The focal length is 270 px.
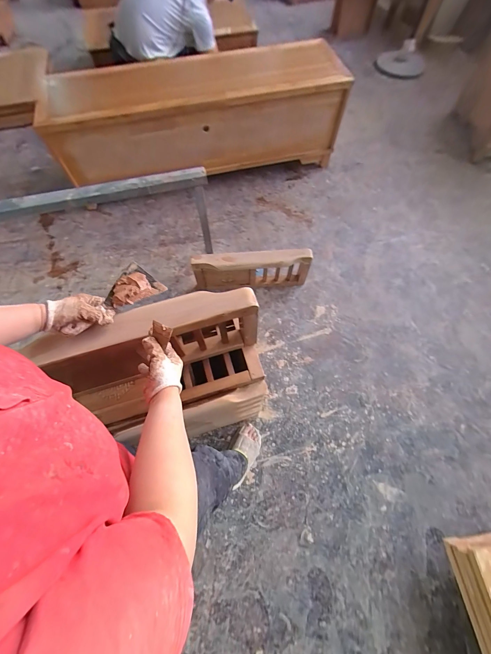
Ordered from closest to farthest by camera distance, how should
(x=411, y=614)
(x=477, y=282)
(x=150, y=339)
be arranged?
(x=150, y=339) → (x=411, y=614) → (x=477, y=282)

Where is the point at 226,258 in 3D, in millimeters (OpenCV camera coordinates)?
(-88, -314, 1237)

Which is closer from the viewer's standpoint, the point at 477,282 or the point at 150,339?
the point at 150,339

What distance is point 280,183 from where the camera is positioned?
1752 millimetres

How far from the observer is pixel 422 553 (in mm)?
1003

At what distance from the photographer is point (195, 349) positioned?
29.84 inches

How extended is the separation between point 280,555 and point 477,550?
2.069 feet

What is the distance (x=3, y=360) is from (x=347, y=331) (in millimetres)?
1338

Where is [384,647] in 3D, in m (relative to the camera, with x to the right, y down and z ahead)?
(0.464, 1.066, 0.902)

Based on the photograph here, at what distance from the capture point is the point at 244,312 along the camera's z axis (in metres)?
0.598

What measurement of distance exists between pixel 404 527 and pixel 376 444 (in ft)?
0.964

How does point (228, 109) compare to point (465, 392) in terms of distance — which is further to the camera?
point (228, 109)

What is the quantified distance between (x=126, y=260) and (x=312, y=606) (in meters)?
1.735

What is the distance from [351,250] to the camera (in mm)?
1557

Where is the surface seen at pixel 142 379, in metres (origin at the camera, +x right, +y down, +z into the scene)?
(-0.295, 0.149, 0.778)

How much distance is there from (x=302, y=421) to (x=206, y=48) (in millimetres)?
2154

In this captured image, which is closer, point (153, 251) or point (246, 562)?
point (246, 562)

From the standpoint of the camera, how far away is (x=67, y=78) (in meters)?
1.834

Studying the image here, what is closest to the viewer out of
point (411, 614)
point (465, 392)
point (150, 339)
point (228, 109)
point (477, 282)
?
point (150, 339)

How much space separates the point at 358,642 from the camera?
2.977 feet

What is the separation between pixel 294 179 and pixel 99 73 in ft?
4.596

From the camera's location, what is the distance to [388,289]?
1.443 meters

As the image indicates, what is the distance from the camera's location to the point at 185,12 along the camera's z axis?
1492 mm
